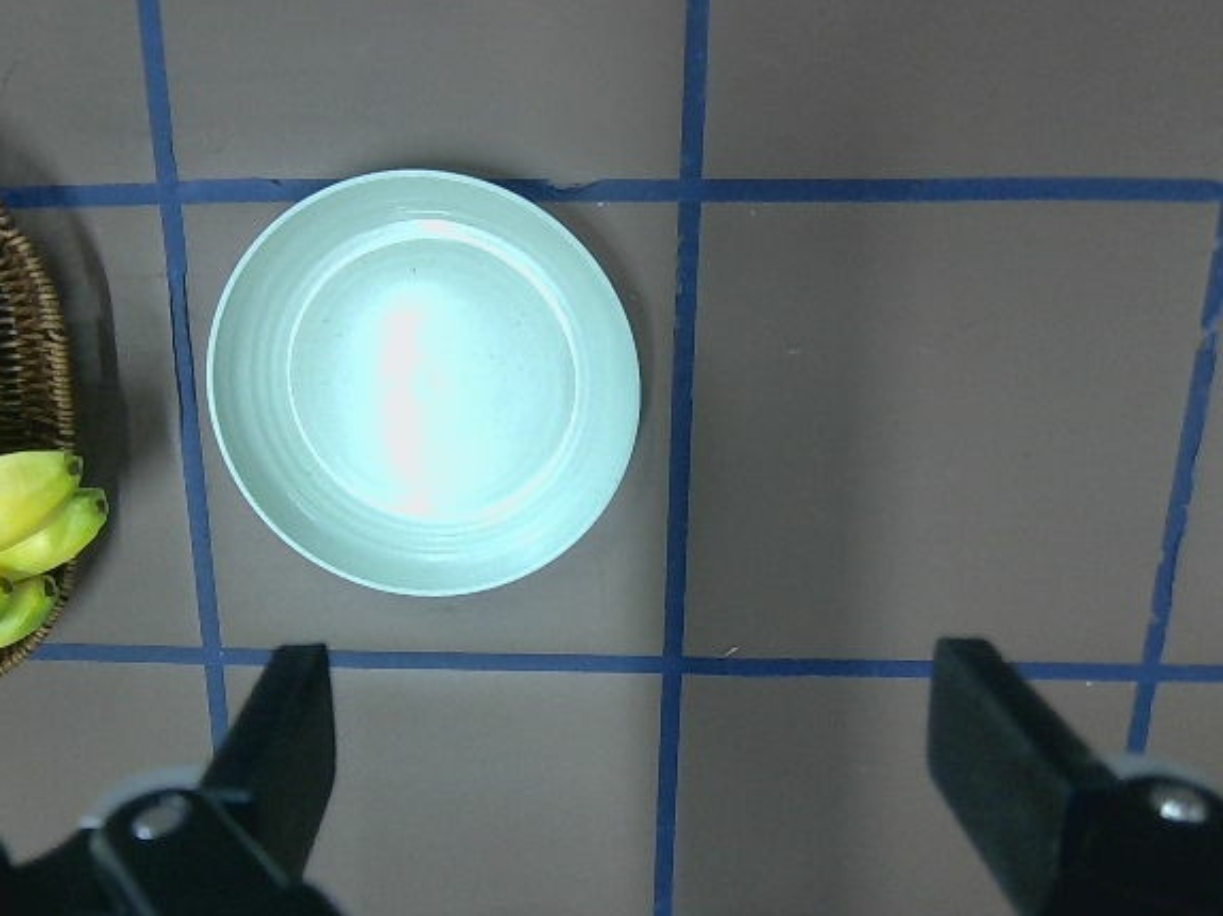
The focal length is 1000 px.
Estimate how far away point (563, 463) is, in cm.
47.4
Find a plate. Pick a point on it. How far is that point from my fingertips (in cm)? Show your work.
Where the fingertips would meet: pixel (630, 660), depth ≈ 15.9 cm
Plate: pixel (425, 373), depth ≈ 46.8 cm
Ahead = object depth - fingertip depth = 46.8 - 15.9 = 30.9 cm
Right of the fingertips ≈ -7.4 cm
Down from the fingertips ≈ -6.0 cm
Total distance = sqrt(ahead^2 + right^2 + down^2) = sqrt(30.9^2 + (-7.4)^2 + (-6.0)^2) = 32.3 cm
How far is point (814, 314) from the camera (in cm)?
45.9
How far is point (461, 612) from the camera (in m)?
0.506
